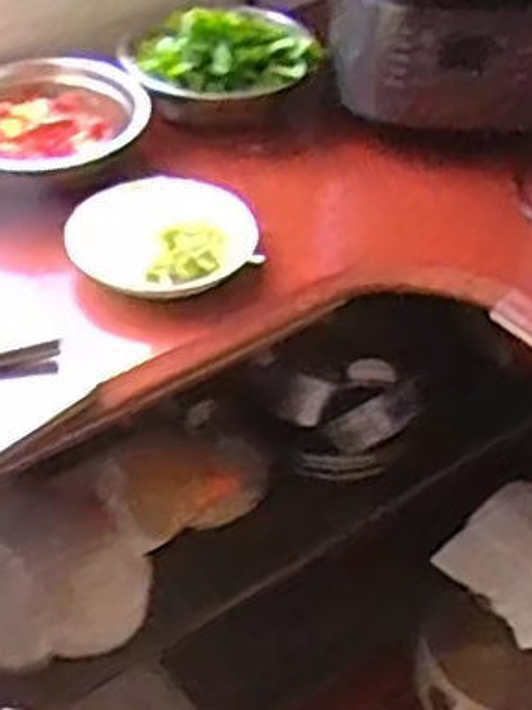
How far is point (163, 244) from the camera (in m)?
1.053
